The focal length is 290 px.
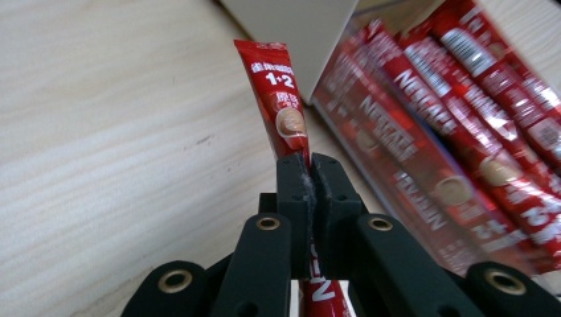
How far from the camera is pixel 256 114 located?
0.203 meters

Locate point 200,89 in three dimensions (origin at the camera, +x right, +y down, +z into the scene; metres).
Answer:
(-0.057, -0.049, 0.202)

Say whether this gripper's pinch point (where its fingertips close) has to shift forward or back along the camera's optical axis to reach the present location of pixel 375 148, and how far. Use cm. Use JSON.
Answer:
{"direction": "forward", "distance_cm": 5.2}

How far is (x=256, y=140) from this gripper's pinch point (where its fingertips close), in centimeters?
8.6

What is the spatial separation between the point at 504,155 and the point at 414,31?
110 mm

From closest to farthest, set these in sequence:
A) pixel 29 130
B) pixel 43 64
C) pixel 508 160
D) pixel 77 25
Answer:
pixel 508 160
pixel 29 130
pixel 43 64
pixel 77 25

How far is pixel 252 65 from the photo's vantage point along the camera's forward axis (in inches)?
4.88

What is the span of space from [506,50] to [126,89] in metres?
0.250

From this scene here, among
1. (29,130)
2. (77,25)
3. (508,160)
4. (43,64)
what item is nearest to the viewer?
(508,160)

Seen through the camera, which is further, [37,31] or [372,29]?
[37,31]

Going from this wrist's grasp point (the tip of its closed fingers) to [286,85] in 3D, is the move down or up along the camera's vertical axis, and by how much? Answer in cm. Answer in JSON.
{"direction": "up", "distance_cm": 3.9}

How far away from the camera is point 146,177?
164mm

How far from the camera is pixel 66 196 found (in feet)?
0.491

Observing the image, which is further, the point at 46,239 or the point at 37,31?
the point at 37,31

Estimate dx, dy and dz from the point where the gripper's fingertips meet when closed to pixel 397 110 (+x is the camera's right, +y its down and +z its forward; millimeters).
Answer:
(50, -32, 33)

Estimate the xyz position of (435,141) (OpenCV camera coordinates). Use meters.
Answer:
(0.074, -0.008, 0.137)

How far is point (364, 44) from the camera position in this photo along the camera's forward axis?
16.1 centimetres

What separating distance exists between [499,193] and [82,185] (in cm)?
20.5

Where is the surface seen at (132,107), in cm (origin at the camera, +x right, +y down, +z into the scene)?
(-9.5, -3.3, 18.3)

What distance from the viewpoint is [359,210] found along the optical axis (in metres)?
0.078

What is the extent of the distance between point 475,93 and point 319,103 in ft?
0.304

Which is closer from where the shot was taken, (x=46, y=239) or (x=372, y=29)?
(x=46, y=239)

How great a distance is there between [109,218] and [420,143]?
6.45 inches

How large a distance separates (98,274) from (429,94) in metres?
0.183

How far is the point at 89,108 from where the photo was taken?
0.575 ft

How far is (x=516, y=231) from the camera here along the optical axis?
12.6cm

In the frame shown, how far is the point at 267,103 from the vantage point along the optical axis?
118mm
